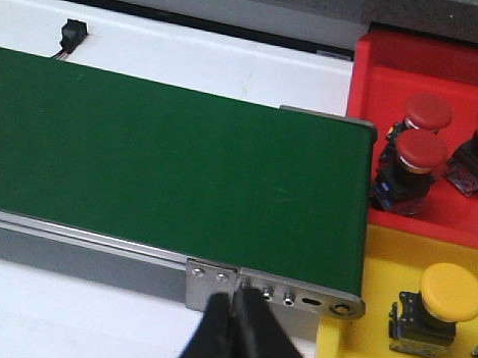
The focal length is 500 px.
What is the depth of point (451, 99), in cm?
52.3
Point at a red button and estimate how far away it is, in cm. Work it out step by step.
Location: (428, 110)
Edges: (405, 112), (451, 112)
Size in the image = 451 - 405 = 46 px
Physical size ≈ 3.6 cm
Depth = focal length · physical size / size in the image = 500 · 3.6 / 46 = 39.1 cm
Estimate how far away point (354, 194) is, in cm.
35.2
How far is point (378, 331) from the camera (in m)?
0.364
